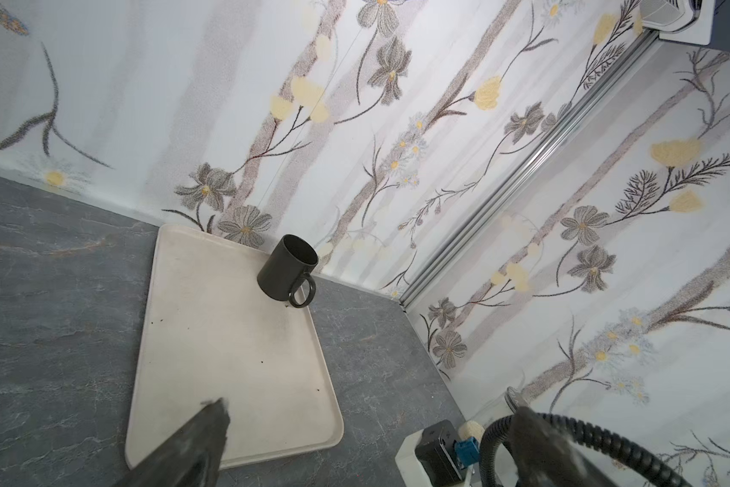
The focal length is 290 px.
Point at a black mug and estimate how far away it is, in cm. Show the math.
Pixel: (288, 268)
Opposite edges: (276, 299), (311, 246)
Span in the image = sqrt((311 - 276)^2 + (299 - 246)^2) = 64 px
True span: about 11.9 cm
Distance = focal length * true span / span in the image = 290 * 11.9 / 64 = 53.9 cm
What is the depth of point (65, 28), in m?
0.358
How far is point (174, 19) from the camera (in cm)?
39.4
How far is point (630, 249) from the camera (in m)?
0.652
